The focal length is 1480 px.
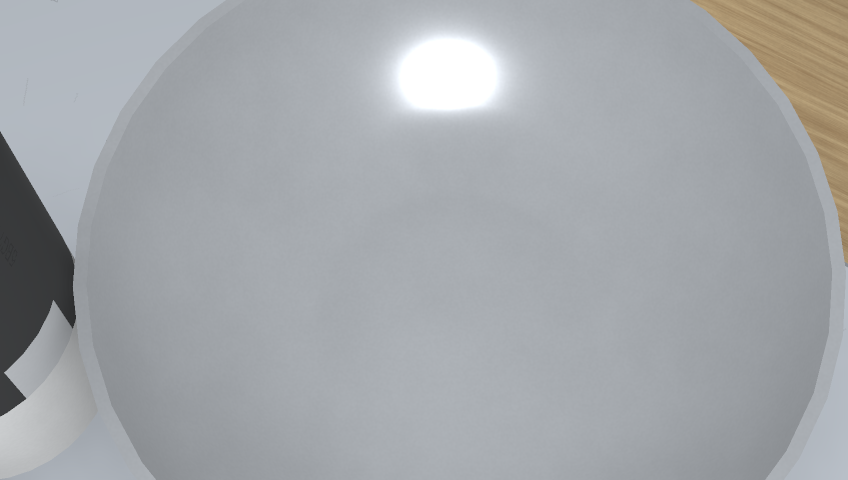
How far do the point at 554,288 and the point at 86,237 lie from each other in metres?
0.116

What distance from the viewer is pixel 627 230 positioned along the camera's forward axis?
1.223 feet

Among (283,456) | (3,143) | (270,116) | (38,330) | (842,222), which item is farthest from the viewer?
(842,222)

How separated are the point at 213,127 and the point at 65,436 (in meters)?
0.082

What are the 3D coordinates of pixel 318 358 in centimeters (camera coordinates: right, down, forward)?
(-2.6, 2.9, 36.3)

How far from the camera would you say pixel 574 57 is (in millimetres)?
372

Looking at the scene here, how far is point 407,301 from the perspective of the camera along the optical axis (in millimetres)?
369

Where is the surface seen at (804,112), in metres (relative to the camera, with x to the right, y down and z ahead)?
(0.106, -0.036, 0.412)

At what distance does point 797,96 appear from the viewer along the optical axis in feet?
1.335

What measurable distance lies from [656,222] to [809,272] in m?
0.049

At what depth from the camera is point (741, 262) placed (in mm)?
352

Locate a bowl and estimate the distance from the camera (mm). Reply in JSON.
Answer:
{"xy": [459, 249], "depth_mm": 375}

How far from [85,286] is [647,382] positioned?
0.135 m

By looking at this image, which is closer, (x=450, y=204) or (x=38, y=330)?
(x=38, y=330)

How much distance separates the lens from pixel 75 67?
0.401 meters

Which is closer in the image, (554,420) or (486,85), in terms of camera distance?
(554,420)

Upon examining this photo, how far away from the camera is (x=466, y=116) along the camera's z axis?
0.382 m

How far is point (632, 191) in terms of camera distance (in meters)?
0.373
